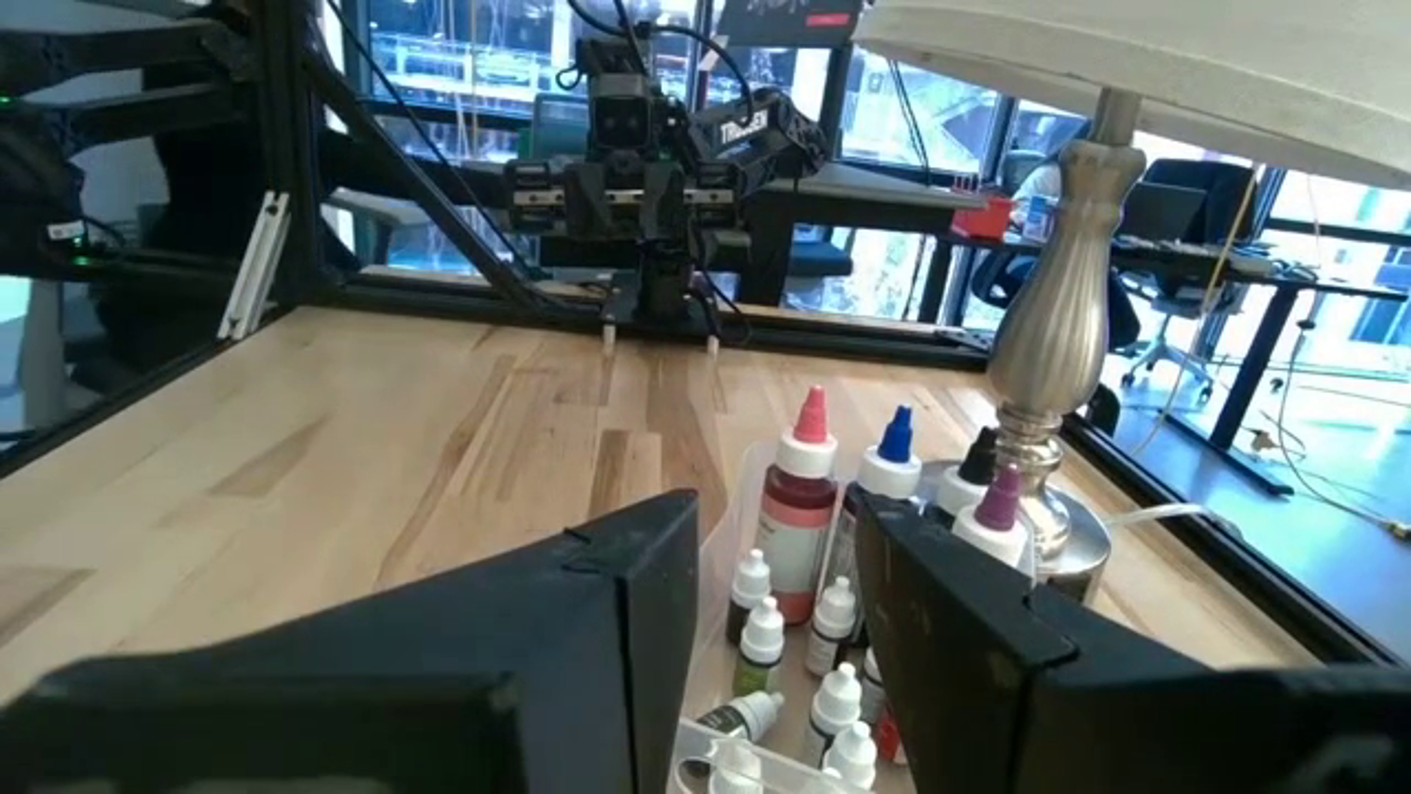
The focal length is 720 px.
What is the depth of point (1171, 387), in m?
3.431
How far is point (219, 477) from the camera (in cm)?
40.8
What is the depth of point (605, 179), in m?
0.550
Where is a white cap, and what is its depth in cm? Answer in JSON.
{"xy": [752, 572], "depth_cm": 30.4}
